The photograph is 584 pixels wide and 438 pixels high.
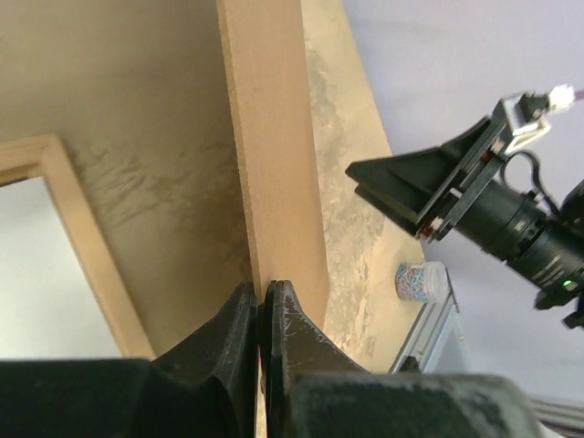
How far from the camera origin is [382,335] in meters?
0.537

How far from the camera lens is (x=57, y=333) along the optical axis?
9.25 inches

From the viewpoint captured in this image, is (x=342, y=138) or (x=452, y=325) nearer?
(x=342, y=138)

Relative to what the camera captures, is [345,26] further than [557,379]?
No

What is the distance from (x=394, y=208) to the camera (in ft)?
1.117

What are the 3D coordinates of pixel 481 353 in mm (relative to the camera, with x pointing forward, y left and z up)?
(744, -361, -257)

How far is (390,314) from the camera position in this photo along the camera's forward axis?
55.7cm

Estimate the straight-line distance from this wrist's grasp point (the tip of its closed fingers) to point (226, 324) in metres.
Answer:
0.051

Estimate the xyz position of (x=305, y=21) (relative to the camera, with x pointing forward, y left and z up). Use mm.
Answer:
(467, -16, 235)

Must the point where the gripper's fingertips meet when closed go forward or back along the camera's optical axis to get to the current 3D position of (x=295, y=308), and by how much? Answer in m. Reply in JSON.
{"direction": "back", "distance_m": 0.038}

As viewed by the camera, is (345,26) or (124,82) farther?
(345,26)

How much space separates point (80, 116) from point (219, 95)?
0.419 feet

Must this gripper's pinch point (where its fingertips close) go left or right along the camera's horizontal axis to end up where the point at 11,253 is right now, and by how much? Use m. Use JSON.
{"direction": "left", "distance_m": 0.151}

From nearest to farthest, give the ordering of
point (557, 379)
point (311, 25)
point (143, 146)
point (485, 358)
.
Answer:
1. point (143, 146)
2. point (311, 25)
3. point (557, 379)
4. point (485, 358)

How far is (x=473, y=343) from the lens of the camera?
2.441 feet

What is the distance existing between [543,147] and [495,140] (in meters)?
0.262

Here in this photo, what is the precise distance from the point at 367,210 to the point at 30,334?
40.7cm

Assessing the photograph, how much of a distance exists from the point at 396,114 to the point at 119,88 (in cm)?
44.2

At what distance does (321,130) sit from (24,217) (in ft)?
1.080

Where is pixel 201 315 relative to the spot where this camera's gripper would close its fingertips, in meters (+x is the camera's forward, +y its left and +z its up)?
(0.168, 0.064, -0.052)

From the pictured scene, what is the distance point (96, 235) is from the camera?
24.0 cm

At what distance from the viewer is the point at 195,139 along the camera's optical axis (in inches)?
12.91

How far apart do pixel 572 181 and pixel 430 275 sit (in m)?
0.223

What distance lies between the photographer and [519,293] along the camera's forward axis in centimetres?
64.8

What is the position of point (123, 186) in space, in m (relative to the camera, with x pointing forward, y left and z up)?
(0.277, 0.120, 0.023)

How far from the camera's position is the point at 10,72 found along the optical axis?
231 mm

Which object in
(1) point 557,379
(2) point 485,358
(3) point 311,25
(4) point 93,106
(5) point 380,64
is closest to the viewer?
(4) point 93,106
